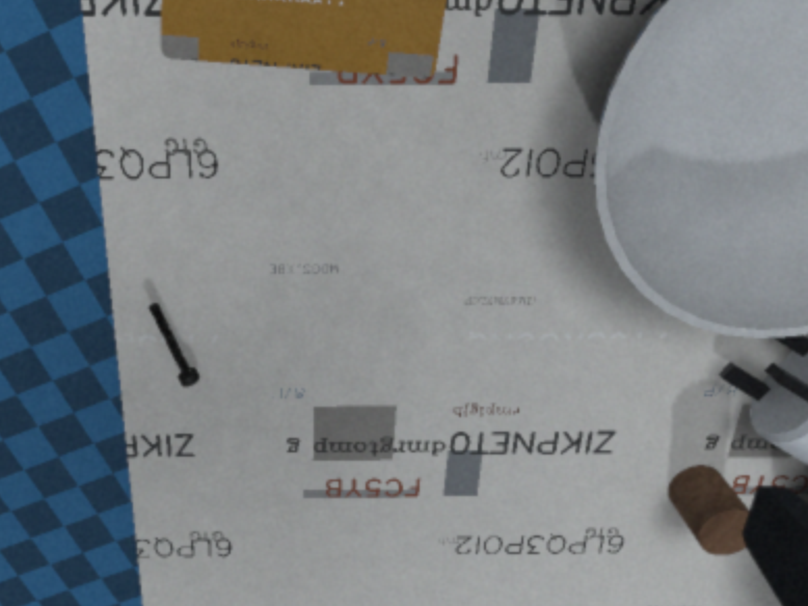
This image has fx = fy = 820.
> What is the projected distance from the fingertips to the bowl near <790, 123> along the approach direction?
Roughly 7.1 inches
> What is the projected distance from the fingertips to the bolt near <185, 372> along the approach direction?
Roughly 6.8 inches
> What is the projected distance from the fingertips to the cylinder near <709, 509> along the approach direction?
Roughly 6.3 inches
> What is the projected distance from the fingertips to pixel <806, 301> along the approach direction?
Roughly 6.3 inches
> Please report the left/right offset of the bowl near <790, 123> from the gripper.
Right 5.9 inches
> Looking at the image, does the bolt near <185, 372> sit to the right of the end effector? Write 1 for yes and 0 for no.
0
